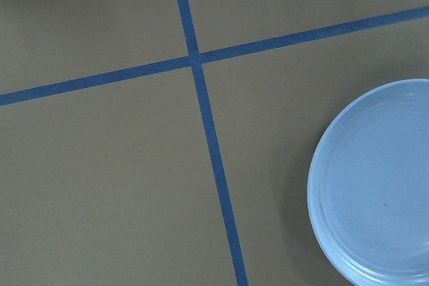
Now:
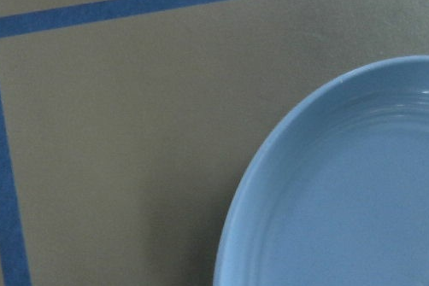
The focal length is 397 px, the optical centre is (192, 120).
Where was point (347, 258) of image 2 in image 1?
[368, 172]
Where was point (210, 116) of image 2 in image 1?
[305, 102]
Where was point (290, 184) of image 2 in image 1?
[344, 138]
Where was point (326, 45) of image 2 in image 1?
[370, 64]
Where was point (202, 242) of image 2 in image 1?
[299, 162]
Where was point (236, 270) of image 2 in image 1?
[315, 175]
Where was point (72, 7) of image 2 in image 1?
[238, 46]
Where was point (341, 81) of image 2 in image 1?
[373, 92]
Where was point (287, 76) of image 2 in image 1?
[347, 81]
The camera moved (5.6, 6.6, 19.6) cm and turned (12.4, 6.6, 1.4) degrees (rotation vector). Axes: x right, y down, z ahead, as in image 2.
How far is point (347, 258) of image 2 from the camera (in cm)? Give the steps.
Match in image 1: (368, 172)
Lens distortion: small
Corrected for the turn = (368, 172) rotated by (-12.4, -6.6, -1.4) degrees = (325, 255)
Disparity in x = 325 − 347 = -22 px
Pixels from centre = 325 − 192 = 133 px
Depth = (focal length × move right − pixels from centre × move ahead) / disparity = (397 × 5.6 − 133 × 19.6) / (-22) = (2223.2 − 2606.8) / (-22) = -383.6 / (-22) = 17.4 cm
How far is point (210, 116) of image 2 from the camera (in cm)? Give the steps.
Match in image 1: (305, 102)
Lens distortion: small
Corrected for the turn = (305, 102) rotated by (-12.4, -6.6, -1.4) degrees = (258, 186)
Disparity in y = 186 − 116 = 70 px
Pixels from centre = 186 − 120 = 66 px
Depth = (focal length × move down − pixels from centre × move ahead) / disparity = (397 × 6.6 − 66 × 19.6) / 70 = (2620.2 − 1293.6) / 70 = 1326.6 / 70 = 19.0 cm
